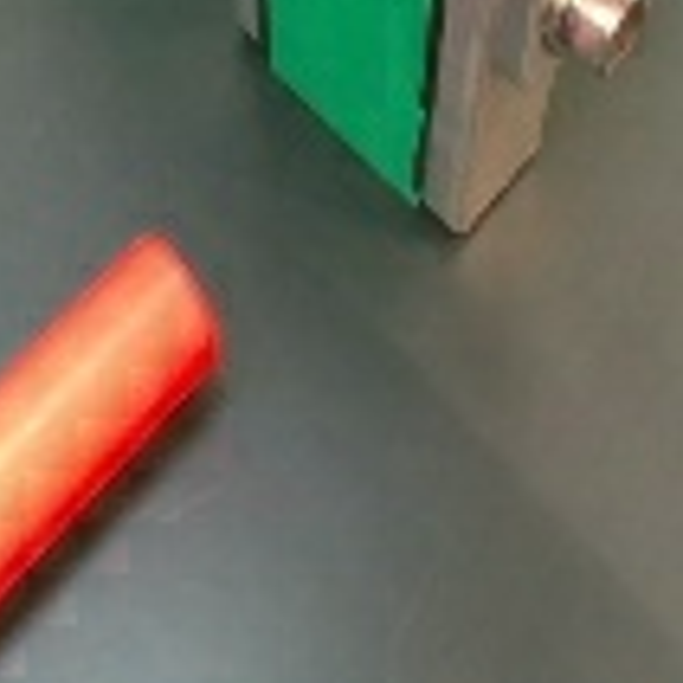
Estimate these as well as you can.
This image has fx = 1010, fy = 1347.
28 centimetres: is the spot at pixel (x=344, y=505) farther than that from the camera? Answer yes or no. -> no
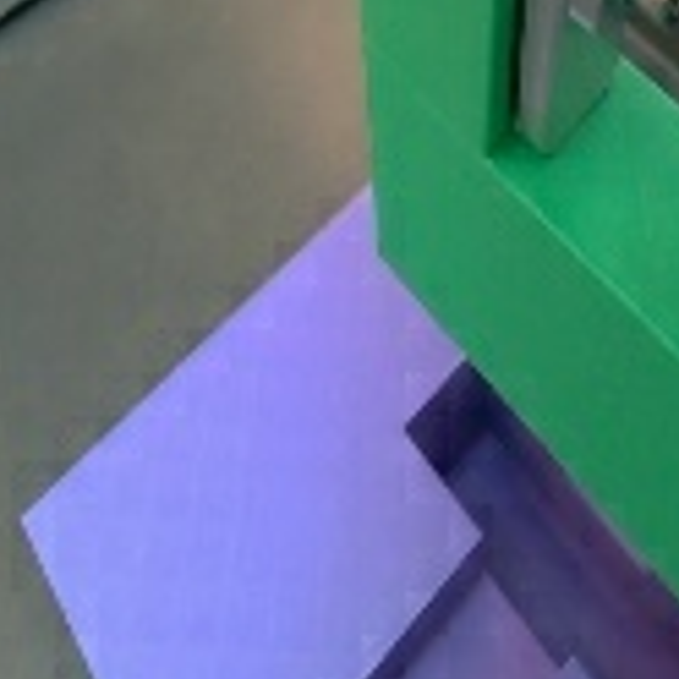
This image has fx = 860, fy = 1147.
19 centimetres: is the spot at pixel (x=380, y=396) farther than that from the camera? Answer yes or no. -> yes
